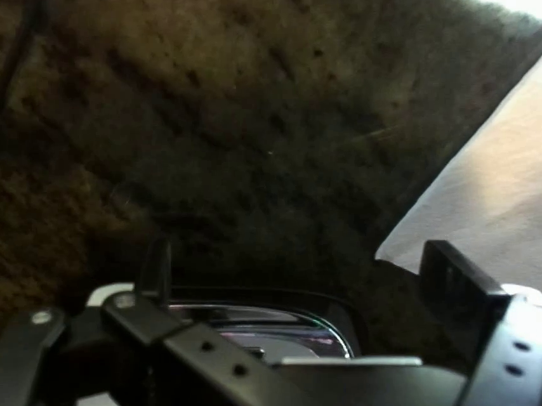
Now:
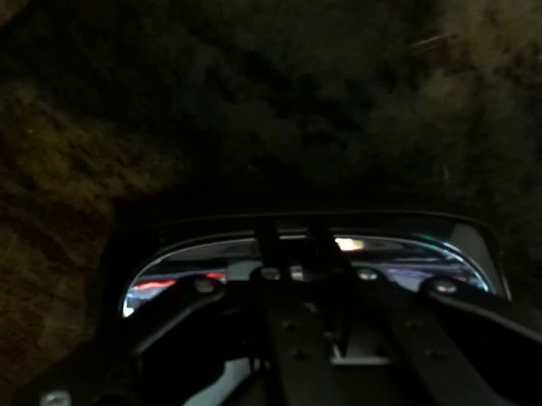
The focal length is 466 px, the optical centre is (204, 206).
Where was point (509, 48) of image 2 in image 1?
[329, 184]
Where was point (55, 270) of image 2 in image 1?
out of view
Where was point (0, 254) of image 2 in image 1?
out of view
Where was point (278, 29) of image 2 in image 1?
[154, 168]
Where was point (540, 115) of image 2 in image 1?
[365, 231]
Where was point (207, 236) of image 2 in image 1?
hidden
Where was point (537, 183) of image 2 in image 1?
[378, 283]
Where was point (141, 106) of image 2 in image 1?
[50, 222]
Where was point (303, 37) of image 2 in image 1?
[174, 174]
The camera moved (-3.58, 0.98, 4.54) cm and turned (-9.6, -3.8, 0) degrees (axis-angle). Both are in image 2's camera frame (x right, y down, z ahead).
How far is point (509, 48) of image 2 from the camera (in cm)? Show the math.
Same point in image 1: (329, 184)
Lens distortion: small
With the camera's turn undone = (329, 184) rotated by (9.6, 3.8, 0) degrees = (366, 103)
Disparity in x = 366 - 509 = -143 px
Pixels from centre = 366 - 204 = 162 px
Depth = (focal length * move right - pixels from centre * move ahead) / disparity = (466 * (-3.58) - 162 * 4.54) / (-143) = (-1668.28 - 735.48) / (-143) = -2403.76 / (-143) = 16.8 cm
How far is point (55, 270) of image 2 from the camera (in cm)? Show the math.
Same point in image 1: out of view, so can't triangulate
Depth ~ 27.3 cm
